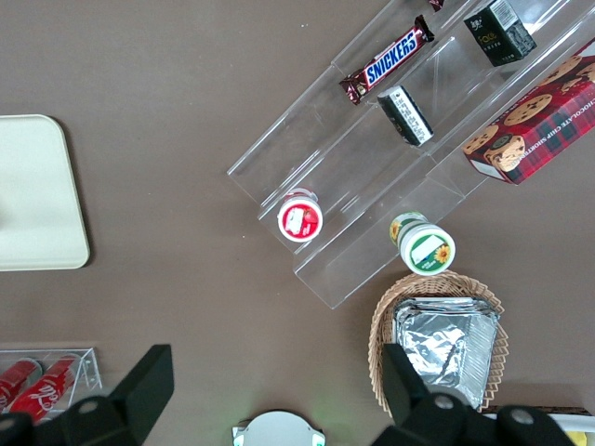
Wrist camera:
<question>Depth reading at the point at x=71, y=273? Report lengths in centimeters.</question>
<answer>Approximately 63.8 centimeters.</answer>
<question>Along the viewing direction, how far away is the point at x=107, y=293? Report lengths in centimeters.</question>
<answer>Approximately 65.0 centimeters.</answer>
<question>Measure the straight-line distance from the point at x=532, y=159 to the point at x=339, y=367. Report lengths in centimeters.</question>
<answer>Approximately 49.6 centimeters.</answer>
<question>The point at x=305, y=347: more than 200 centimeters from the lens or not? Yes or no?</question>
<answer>No.</answer>
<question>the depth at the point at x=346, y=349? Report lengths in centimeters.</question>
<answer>Approximately 67.7 centimeters.</answer>
